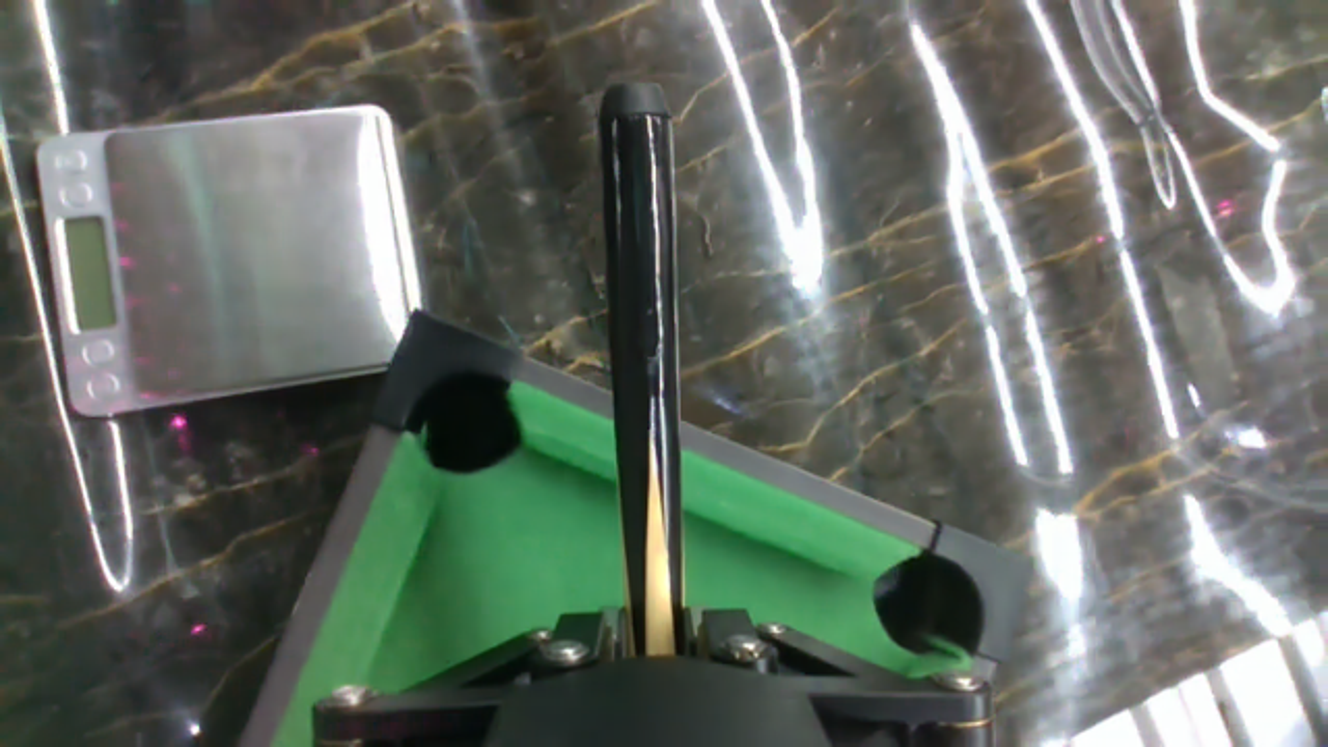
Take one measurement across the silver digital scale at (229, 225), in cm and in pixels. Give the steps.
Physical span: about 10.3 cm
Edge pixels: (214, 121), (250, 391)
Span in pixels = sqrt((250 - 214)^2 + (391 - 121)^2) = 272 px
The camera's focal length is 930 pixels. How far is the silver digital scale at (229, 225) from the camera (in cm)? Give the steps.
Depth = focal length * physical span / span in pixels = 930 * 10.3 / 272 = 35.2 cm
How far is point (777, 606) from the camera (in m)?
0.335
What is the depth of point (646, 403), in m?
0.154
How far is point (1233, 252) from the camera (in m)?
0.432
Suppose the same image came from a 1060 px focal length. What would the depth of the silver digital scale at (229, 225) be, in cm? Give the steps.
Depth = focal length * physical span / span in pixels = 1060 * 10.3 / 272 = 40.1 cm
